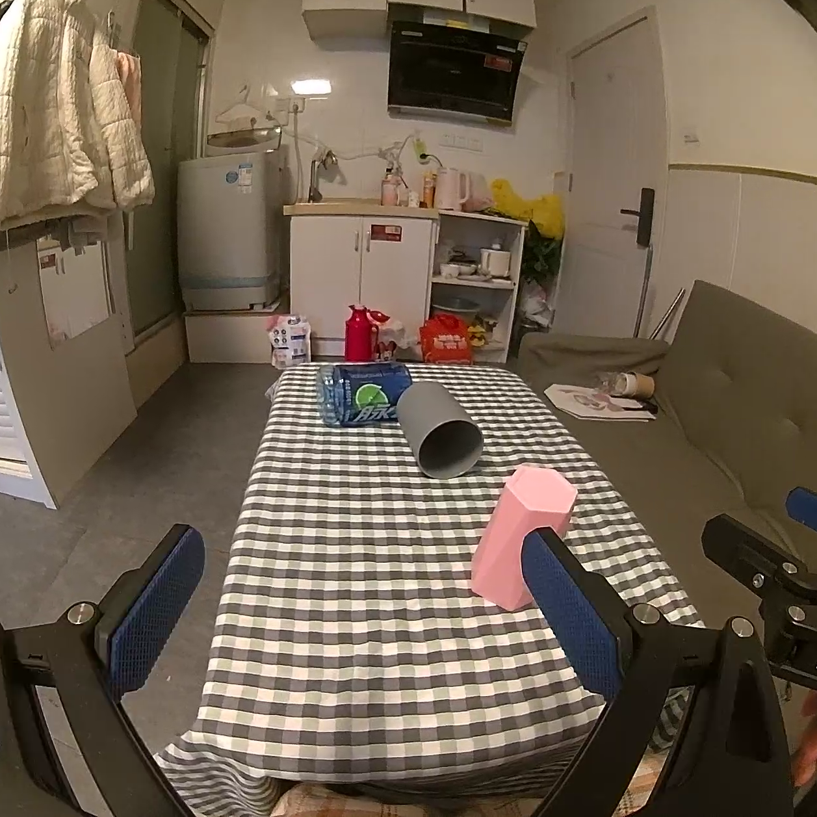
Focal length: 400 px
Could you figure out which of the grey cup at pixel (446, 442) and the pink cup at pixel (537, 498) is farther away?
grey cup
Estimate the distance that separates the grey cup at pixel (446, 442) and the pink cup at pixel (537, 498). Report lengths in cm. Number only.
20.7
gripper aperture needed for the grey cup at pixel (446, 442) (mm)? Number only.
66
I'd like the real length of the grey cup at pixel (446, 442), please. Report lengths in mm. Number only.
110
